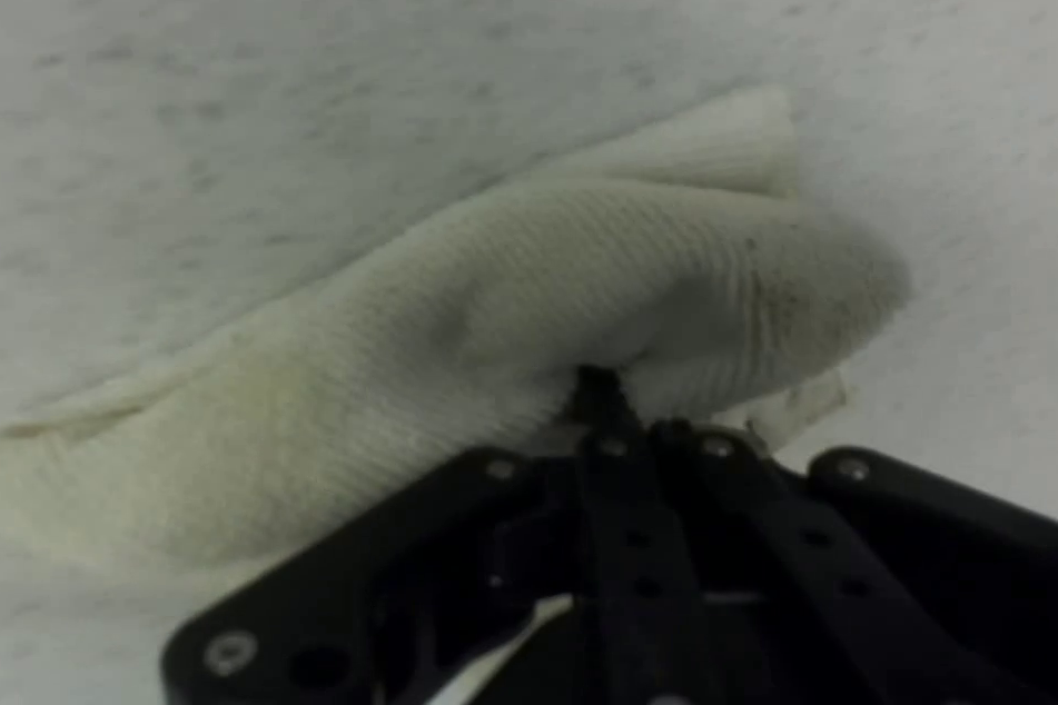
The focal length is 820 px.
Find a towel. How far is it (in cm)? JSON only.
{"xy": [282, 437], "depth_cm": 14.4}
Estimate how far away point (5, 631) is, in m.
0.160
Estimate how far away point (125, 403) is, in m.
0.143
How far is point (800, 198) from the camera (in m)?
0.171
